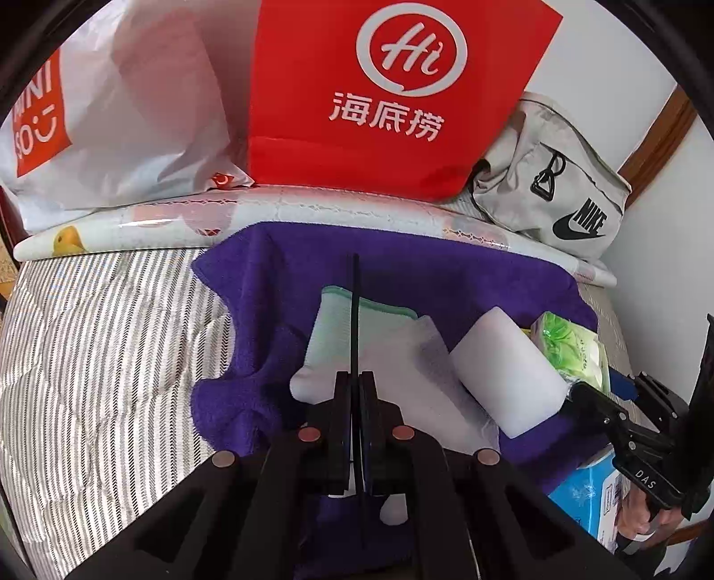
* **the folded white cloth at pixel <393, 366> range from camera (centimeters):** 15
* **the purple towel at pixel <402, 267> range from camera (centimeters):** 20
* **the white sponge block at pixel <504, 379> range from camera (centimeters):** 15
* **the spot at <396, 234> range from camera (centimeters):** 19
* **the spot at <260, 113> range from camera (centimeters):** 17
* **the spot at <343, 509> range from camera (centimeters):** 13
